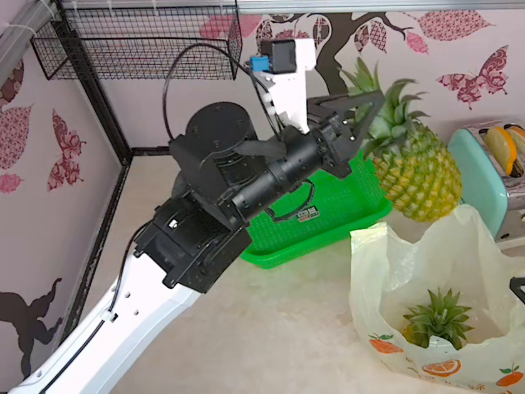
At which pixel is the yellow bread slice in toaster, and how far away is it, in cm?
(500, 143), 96.5 cm
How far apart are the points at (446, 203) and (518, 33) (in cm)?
65.3
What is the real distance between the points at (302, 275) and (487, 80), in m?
0.658
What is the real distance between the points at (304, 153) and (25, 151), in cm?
67.6
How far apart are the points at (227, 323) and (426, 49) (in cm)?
75.6
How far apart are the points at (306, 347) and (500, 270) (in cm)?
45.6
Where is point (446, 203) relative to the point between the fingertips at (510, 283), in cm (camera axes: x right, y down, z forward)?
-10.0, -10.9, -5.0
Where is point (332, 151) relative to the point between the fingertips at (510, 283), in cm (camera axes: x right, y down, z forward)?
-24.6, -16.4, -16.8
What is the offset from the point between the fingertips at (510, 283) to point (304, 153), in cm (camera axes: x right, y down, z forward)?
-27.3, -16.2, -15.3
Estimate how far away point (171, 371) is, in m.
0.875
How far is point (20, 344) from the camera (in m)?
0.846
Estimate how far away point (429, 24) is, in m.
1.008
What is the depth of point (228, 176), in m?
0.401
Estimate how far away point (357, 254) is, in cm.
63.8
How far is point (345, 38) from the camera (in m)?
1.038
